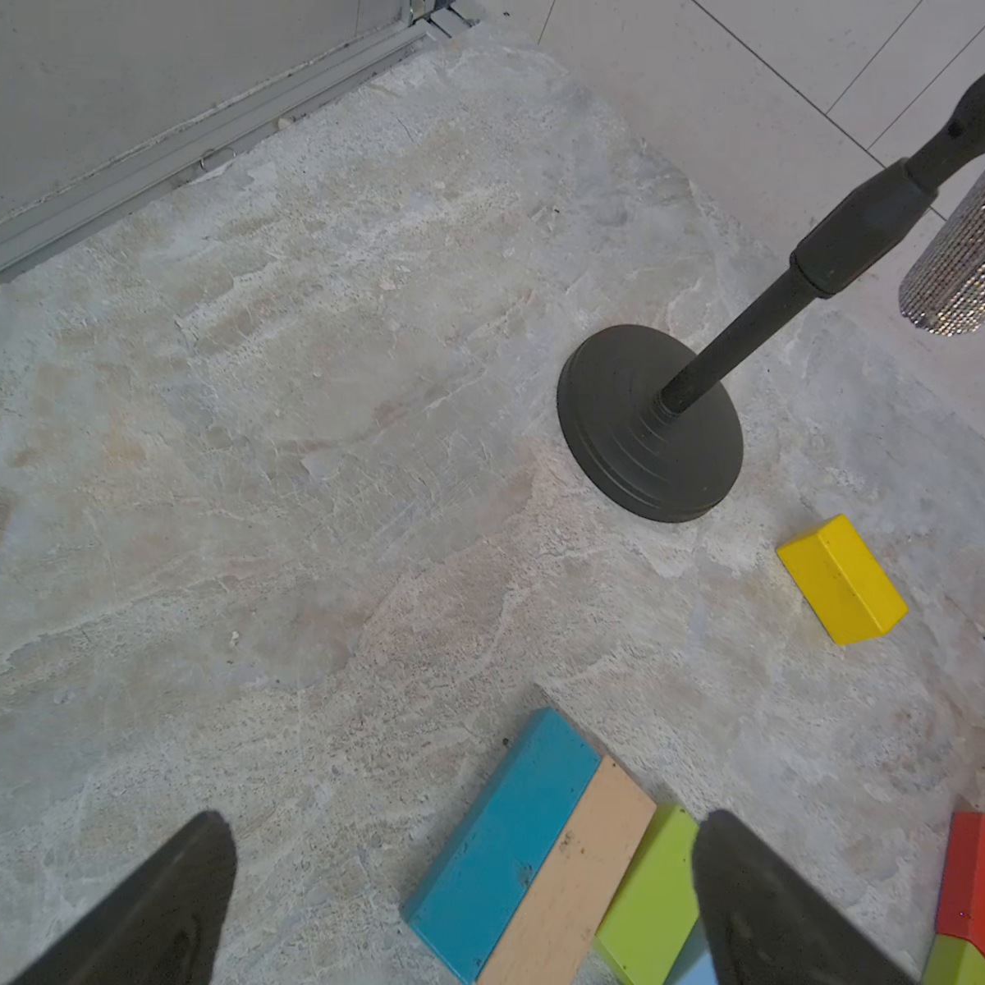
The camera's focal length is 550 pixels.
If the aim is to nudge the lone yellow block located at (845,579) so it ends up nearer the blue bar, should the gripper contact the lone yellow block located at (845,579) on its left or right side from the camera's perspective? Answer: right
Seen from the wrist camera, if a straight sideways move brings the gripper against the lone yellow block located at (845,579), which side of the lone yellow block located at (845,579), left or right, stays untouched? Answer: right
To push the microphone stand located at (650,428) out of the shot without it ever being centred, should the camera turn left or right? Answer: left
